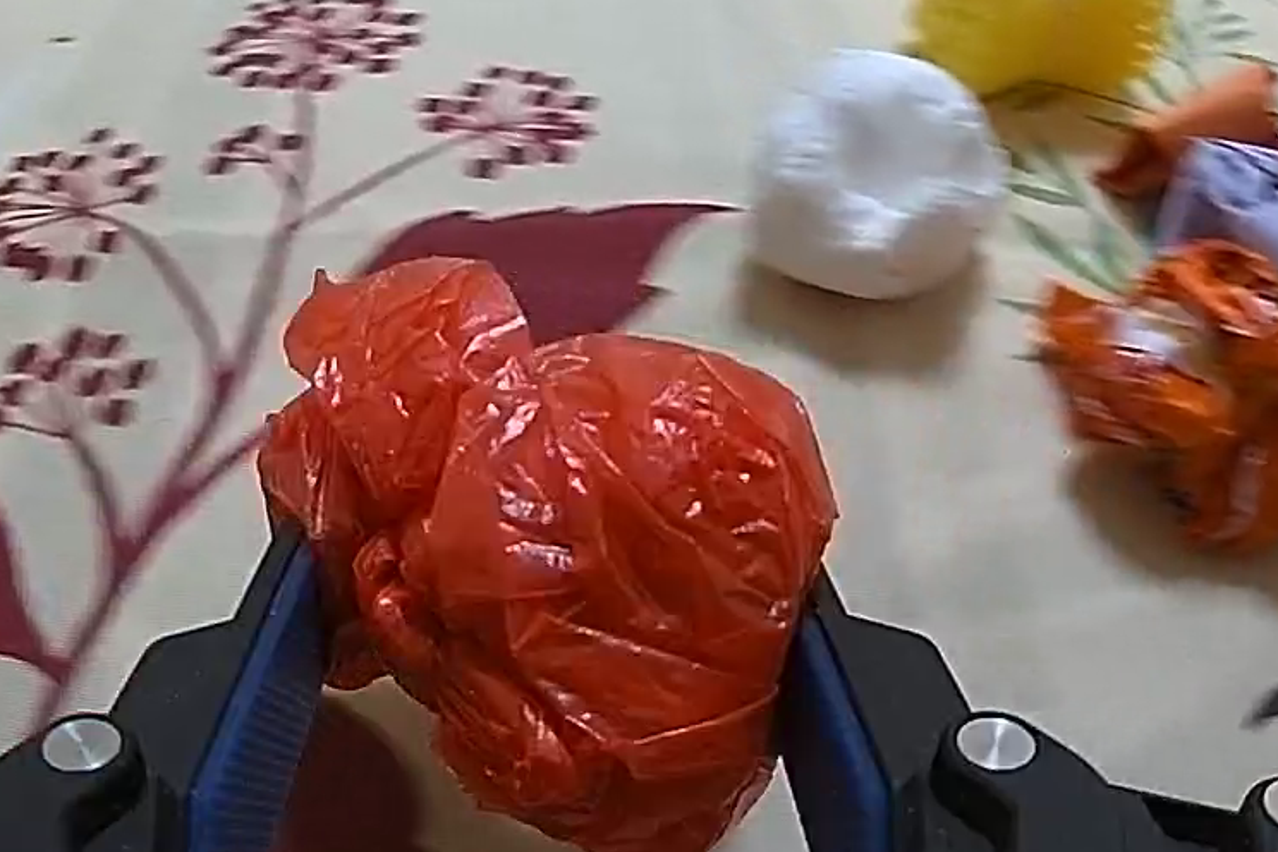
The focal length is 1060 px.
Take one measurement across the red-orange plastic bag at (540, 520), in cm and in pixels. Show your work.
Physical size ≈ 4.7 cm
Edges: (446, 764), (612, 335)
Apparent size = √((612 − 446)² + (764 − 335)²) = 460 px
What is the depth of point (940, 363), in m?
0.190
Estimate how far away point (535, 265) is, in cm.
21.0
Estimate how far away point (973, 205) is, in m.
0.182
